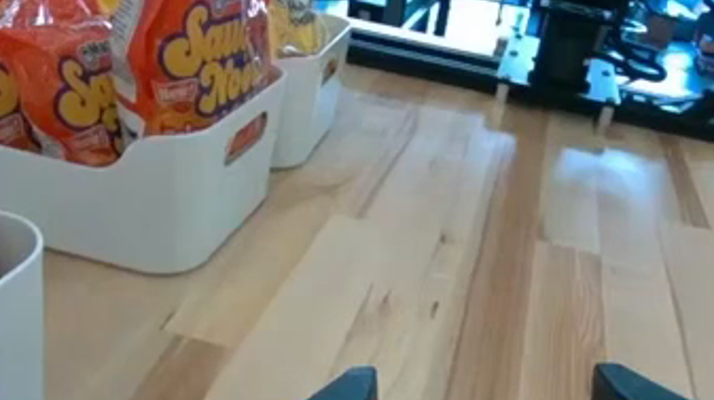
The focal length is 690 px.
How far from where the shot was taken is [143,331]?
12.93 inches

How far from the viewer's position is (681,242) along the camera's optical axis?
48.0 centimetres

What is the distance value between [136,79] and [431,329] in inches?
7.23

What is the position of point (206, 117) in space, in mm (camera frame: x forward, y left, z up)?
(343, 71, 39)

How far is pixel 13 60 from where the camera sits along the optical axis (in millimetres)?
329

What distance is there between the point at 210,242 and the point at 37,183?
0.088m

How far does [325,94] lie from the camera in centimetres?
52.5

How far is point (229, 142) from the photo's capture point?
366 millimetres

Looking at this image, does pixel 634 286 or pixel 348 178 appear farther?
pixel 348 178

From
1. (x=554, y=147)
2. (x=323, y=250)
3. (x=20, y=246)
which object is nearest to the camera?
(x=20, y=246)

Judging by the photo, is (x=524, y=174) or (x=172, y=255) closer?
(x=172, y=255)

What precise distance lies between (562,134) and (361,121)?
0.651ft

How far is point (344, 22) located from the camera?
55.4 cm

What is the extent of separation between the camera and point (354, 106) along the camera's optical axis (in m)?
0.649

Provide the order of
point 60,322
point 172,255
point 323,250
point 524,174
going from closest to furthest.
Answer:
point 60,322 → point 172,255 → point 323,250 → point 524,174

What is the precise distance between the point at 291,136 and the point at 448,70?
305 mm

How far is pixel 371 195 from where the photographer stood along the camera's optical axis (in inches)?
19.14

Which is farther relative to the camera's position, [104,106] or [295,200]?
[295,200]

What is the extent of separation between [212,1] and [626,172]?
1.319 feet

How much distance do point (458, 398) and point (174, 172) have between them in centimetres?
17.1

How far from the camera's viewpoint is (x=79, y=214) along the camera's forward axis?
1.179ft

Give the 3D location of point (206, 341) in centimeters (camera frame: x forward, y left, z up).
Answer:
(32.5, 7.0, -6.7)

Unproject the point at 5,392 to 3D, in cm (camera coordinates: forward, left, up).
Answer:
(23.1, 11.6, -6.4)
